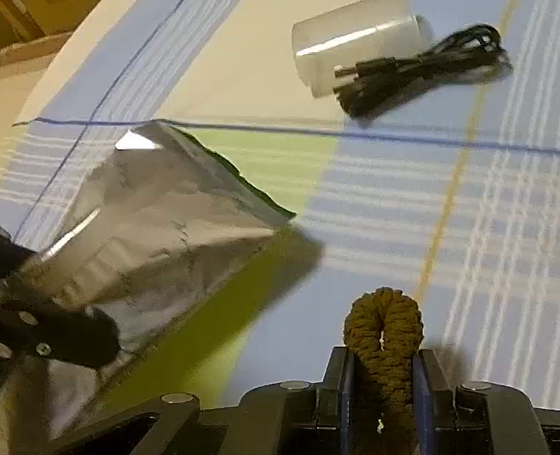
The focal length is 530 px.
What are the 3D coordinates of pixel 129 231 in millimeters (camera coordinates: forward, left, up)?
(218, 63, -1)

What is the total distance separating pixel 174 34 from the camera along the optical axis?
0.422 metres

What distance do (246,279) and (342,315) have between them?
2.16 inches

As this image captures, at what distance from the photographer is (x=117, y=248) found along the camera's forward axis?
0.218 m

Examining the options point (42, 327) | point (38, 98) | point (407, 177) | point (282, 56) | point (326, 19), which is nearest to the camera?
point (42, 327)

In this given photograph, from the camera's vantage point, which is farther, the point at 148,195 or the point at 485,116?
the point at 485,116

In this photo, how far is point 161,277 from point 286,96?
152 mm

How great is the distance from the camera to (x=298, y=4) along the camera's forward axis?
37.4 centimetres

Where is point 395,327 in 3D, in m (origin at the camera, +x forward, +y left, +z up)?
(0.139, -0.030, -0.026)

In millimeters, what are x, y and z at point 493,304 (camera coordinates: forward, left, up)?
(204, -85, -31)

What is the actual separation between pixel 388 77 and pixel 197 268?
0.473 ft

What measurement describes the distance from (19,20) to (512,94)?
139.0 cm

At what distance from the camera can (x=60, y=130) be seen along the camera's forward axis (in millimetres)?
414

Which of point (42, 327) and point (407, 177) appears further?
point (407, 177)

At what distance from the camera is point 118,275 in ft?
0.712

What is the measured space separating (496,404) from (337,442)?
0.028 metres

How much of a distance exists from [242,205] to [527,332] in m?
0.125

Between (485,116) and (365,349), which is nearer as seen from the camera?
(365,349)

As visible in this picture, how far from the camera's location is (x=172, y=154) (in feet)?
0.748

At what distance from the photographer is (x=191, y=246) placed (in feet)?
0.711

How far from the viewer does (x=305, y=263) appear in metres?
0.252

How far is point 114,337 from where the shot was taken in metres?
0.210

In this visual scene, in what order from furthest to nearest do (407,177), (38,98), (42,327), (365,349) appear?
(38,98), (407,177), (42,327), (365,349)
